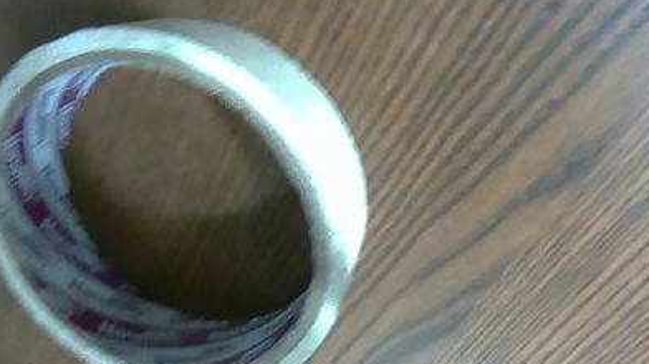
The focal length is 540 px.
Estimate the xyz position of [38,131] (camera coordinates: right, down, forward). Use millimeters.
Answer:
(-70, -12, 130)

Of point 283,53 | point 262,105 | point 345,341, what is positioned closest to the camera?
point 262,105

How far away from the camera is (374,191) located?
0.130 metres

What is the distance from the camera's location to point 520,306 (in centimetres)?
13.3

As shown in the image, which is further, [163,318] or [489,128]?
[163,318]

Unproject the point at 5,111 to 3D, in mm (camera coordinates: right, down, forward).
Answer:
(-70, -15, 115)

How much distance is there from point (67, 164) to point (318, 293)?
0.270 feet

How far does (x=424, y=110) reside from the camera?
12.1cm

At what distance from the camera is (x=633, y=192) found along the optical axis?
11.8 cm

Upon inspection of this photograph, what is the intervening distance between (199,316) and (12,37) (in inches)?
3.55

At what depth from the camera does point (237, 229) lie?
0.466 ft

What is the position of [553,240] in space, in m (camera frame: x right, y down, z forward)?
(0.053, 0.014, 0.125)

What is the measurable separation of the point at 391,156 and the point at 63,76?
7.5 cm

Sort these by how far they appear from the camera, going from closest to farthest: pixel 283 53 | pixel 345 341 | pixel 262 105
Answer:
pixel 262 105, pixel 283 53, pixel 345 341

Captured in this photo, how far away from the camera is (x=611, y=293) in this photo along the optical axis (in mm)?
127

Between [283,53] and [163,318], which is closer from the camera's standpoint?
[283,53]

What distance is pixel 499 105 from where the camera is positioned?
0.117 m

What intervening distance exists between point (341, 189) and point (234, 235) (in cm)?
4.1

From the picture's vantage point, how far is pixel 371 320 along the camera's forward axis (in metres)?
0.143

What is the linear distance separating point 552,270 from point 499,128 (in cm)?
3.7

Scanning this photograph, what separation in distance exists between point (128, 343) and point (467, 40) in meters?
0.113

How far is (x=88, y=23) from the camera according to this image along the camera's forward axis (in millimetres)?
130

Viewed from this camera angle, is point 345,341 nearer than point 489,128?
No
